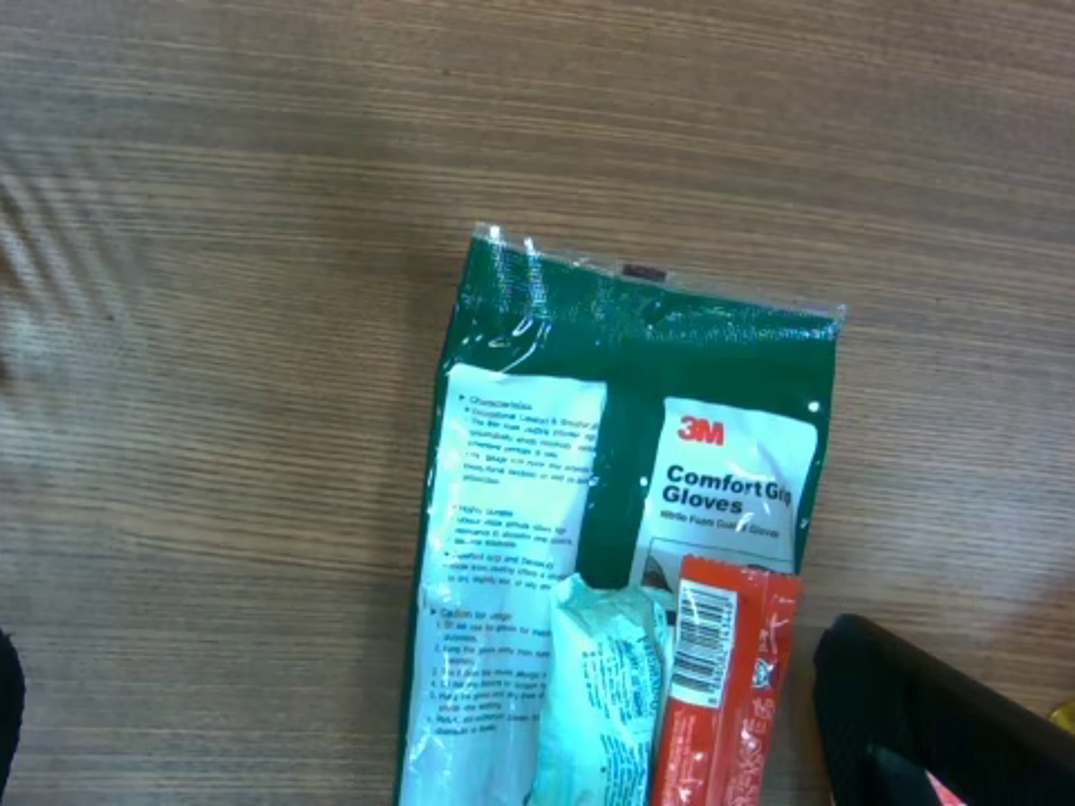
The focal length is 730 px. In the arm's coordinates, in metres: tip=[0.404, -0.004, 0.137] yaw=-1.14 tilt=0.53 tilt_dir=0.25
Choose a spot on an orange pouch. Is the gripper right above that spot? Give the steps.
Orange pouch: at (706, 760)
Where the gripper would land: (386, 534)
Gap right in the image ~ 0.087 m
Gap up in the image ~ -0.055 m
Image right, in the arm's axes = (cos(yaw), sin(yaw)) = (cos(-1.14), sin(-1.14)) = (0.418, -0.909)
Image up, in the arm's axes = (-sin(yaw), cos(yaw)) = (0.909, 0.418)
Move = gap right * image right + gap up * image up = 0.087 * (0.418, -0.909) + (-0.055) * (0.909, 0.418) = (-0.014, -0.102) m
New position = tip + move = (0.404, -0.004) + (-0.014, -0.102) = (0.390, -0.106) m
Distance to move = sqrt((-0.014)**2 + (-0.102)**2) = 0.103 m
Lined up (within 0.02 m)? 0.103 >= 0.02, so no
